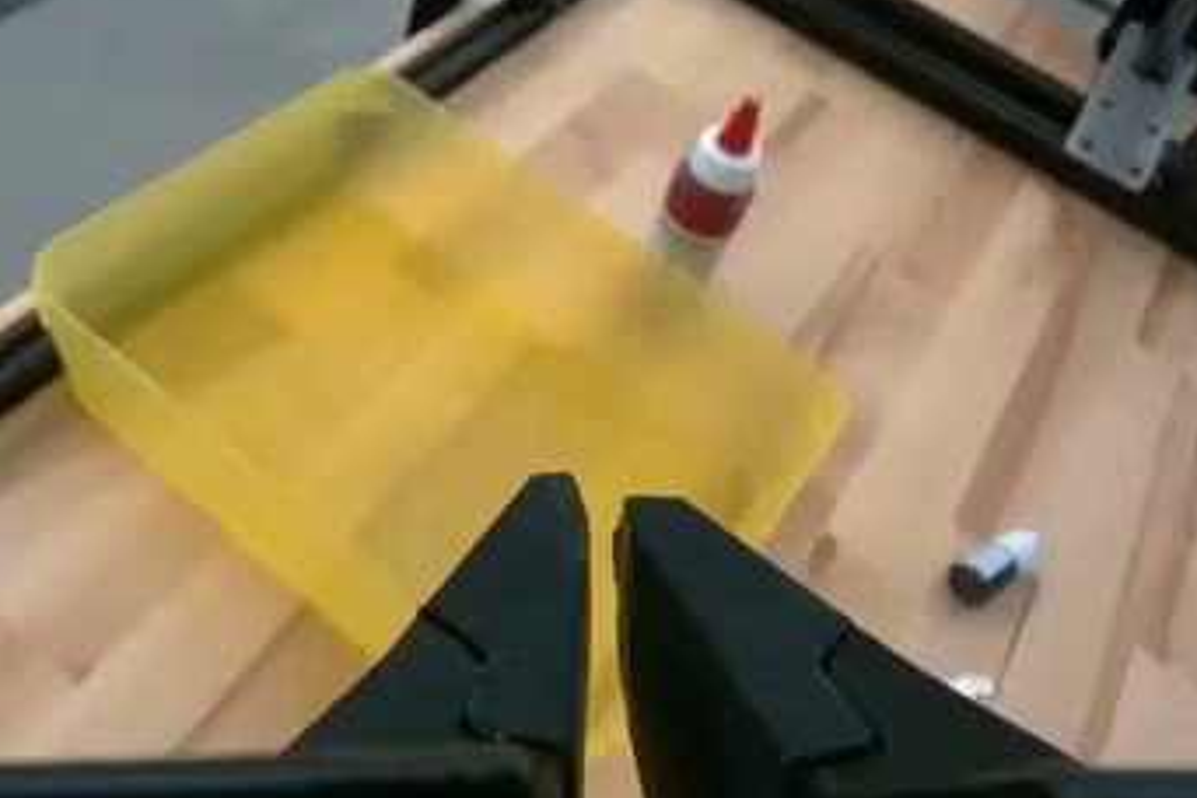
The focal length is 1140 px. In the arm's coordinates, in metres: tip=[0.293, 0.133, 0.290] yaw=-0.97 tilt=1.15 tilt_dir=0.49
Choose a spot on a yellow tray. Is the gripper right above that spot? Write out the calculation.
Yellow tray: pixel (432, 358)
Going straight down, the gripper lands: below the image
Gap right in the image ≈ 0.014 m
Gap up in the image ≈ 0.270 m
Image right, in the arm's axes = (cos(yaw), sin(yaw)) = (cos(-0.97), sin(-0.97)) = (0.565, -0.825)
Image up, in the arm's axes = (-sin(yaw), cos(yaw)) = (0.825, 0.565)
Move = gap right * image right + gap up * image up = 0.014 * (0.565, -0.825) + 0.270 * (0.825, 0.565) = (0.231, 0.141) m
Target = tip + move = (0.293, 0.133) + (0.231, 0.141) = (0.524, 0.274) m
Length of the move = sqrt(0.231^2 + 0.141^2) = 0.271 m
Lined up (within 0.02 m)? 0.271 >= 0.02, so no
